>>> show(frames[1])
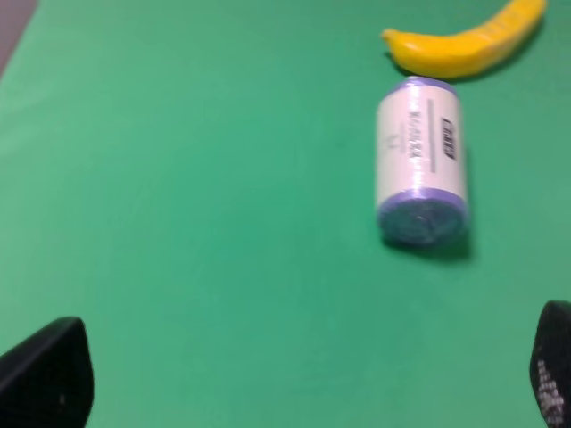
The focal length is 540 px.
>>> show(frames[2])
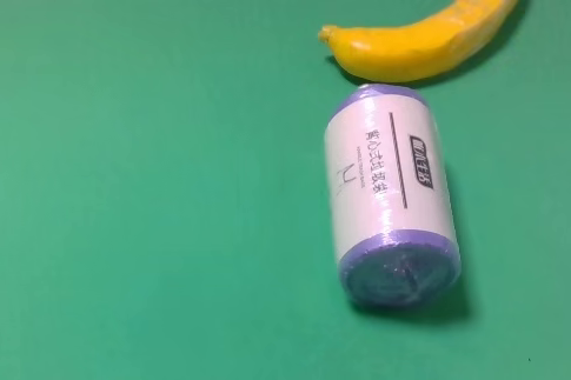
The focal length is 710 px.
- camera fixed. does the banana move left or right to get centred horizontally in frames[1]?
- Left.
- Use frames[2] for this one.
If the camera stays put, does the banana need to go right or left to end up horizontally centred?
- Left.
